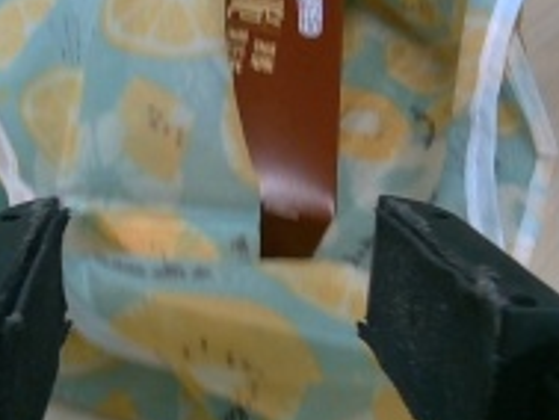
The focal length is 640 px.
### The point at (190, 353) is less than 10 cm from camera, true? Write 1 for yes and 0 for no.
0

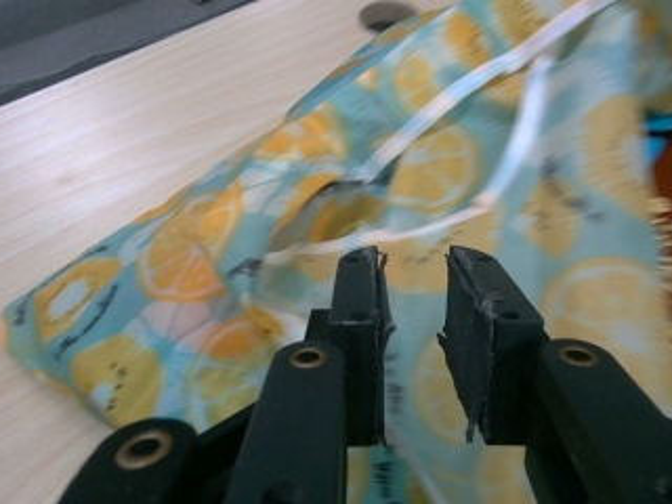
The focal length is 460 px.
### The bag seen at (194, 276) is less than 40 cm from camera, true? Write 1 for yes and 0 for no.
1

